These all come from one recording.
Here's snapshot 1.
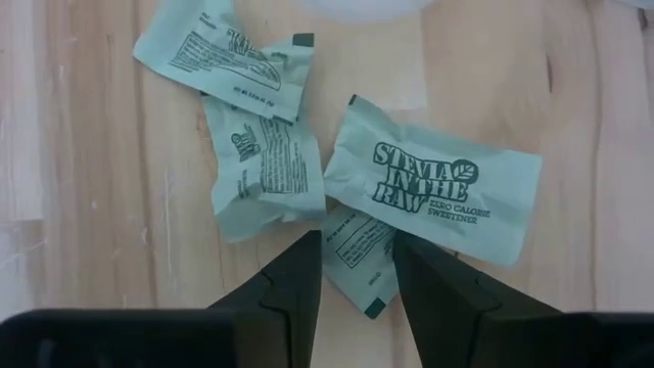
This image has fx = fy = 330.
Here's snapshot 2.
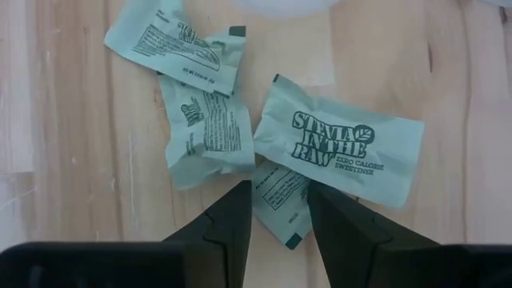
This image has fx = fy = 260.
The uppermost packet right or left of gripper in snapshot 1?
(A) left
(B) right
(A)

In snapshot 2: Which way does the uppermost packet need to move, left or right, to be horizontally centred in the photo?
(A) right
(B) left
(A)

